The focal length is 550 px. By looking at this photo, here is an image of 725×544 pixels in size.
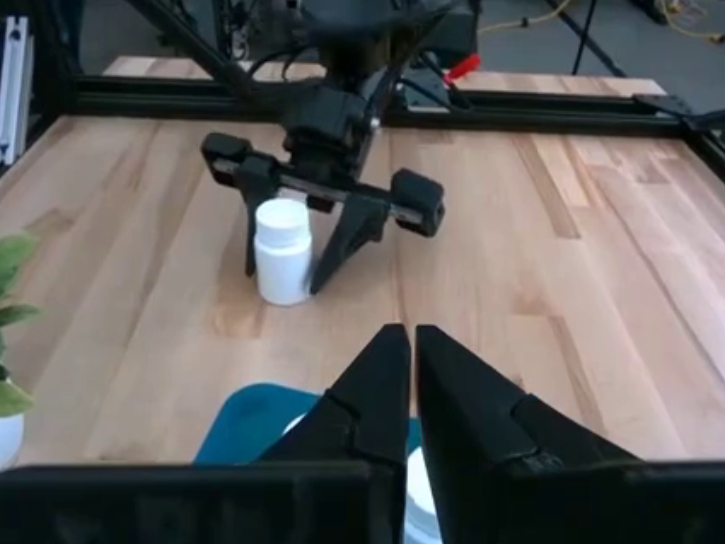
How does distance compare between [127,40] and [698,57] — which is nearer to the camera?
[127,40]

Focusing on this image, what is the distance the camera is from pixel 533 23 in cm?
362.3

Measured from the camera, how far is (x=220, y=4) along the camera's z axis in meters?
1.533

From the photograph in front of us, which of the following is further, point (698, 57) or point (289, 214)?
point (698, 57)

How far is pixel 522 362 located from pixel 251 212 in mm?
221

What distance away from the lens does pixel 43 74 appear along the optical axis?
0.589 meters

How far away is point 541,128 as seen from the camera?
2.085 ft

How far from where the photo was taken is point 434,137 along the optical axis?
2.035ft

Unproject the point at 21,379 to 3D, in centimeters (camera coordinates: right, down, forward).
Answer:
(-21.3, 6.7, 35.0)

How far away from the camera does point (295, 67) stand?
752mm

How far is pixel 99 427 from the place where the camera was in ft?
1.071

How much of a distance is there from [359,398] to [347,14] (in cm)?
34.8

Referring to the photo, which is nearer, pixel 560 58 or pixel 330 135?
pixel 330 135

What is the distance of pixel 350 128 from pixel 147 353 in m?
0.202

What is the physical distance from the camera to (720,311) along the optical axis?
0.420 metres

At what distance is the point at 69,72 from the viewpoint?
0.607 metres

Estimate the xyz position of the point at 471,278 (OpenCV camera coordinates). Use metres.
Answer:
(0.086, 0.005, 0.440)

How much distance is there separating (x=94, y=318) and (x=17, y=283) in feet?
0.247

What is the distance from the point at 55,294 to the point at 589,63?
336.0 centimetres

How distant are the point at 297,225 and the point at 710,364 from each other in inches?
11.82

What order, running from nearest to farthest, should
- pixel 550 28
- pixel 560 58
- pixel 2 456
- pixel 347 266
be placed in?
pixel 2 456
pixel 347 266
pixel 560 58
pixel 550 28

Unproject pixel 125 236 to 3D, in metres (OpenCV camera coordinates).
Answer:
(-0.197, -0.030, 0.464)

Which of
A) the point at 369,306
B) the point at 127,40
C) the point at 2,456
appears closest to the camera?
the point at 2,456
